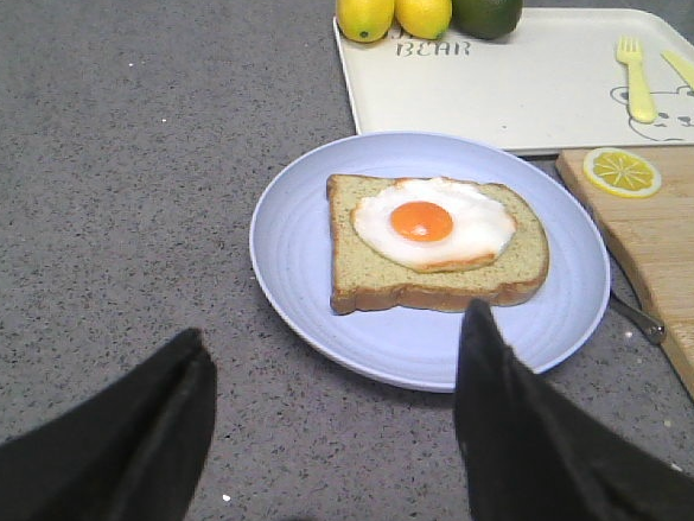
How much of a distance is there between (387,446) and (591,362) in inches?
5.31

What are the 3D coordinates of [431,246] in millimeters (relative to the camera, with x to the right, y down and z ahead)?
(52, -9, 358)

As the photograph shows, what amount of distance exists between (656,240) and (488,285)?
136mm

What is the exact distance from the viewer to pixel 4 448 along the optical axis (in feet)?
0.238

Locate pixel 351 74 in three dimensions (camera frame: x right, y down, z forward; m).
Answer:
(0.005, -0.181, 0.562)

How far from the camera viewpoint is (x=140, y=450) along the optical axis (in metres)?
0.082

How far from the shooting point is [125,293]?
0.364 m

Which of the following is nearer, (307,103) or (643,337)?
(643,337)

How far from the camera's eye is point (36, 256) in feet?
1.252

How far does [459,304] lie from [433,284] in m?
0.021

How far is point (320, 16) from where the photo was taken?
2.141 ft

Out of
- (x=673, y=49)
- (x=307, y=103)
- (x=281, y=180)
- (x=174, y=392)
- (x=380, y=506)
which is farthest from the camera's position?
(x=673, y=49)

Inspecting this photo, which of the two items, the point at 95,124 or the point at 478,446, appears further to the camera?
the point at 95,124

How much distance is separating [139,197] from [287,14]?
0.333 m

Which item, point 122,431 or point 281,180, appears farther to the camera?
point 281,180

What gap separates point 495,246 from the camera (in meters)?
0.360

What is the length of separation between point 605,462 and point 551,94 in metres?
0.536

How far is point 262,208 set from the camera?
15.05 inches

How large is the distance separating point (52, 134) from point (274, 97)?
0.188 m

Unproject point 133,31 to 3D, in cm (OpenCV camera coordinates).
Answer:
(-22.2, -23.9, 60.4)

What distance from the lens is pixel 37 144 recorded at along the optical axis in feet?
1.523

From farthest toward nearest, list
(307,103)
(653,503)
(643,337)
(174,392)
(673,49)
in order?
(673,49), (307,103), (643,337), (174,392), (653,503)

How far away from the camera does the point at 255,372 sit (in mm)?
330
